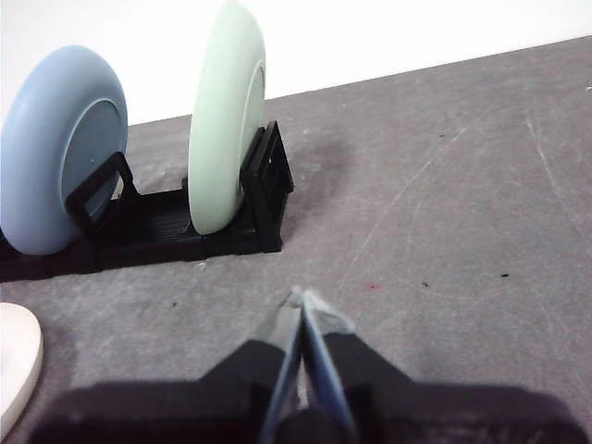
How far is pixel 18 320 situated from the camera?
0.326m

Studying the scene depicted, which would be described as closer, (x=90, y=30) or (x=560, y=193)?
(x=560, y=193)

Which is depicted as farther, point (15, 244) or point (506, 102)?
point (506, 102)

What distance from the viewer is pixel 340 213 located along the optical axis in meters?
0.401

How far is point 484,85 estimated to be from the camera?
0.588m

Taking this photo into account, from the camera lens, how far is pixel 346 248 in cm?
35.5

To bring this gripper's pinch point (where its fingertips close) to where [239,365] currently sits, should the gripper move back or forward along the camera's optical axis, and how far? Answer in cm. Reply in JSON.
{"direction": "back", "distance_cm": 5.0}

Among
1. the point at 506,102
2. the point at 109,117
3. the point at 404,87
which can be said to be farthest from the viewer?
the point at 404,87

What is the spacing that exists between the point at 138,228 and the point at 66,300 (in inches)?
4.07

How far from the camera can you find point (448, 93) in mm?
595

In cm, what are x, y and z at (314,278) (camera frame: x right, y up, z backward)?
(0.8, -4.6, -33.1)

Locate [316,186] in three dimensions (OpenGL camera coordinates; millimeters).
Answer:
(15, 38, -456)

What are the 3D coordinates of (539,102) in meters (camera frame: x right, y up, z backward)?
(0.285, 0.143, -0.505)

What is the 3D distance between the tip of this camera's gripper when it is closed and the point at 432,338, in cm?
15.7

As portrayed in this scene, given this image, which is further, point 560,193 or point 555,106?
point 555,106

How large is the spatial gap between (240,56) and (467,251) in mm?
223

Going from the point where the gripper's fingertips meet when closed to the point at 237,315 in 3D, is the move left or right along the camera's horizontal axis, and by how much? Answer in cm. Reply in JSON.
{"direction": "left", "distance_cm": 5.0}

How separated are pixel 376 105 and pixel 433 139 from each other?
0.156 m

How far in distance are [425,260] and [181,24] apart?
62.2 centimetres

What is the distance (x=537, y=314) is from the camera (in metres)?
0.257

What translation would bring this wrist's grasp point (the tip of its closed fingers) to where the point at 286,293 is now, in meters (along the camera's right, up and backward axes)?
(-0.013, -0.031, -0.191)

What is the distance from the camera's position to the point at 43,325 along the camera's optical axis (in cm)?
35.6

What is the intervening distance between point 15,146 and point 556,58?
0.680 metres

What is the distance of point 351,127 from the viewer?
22.56 inches

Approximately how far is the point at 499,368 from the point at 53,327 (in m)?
0.339

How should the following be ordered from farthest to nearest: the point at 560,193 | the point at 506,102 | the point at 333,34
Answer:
the point at 333,34
the point at 506,102
the point at 560,193

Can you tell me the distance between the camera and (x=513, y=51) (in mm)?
684
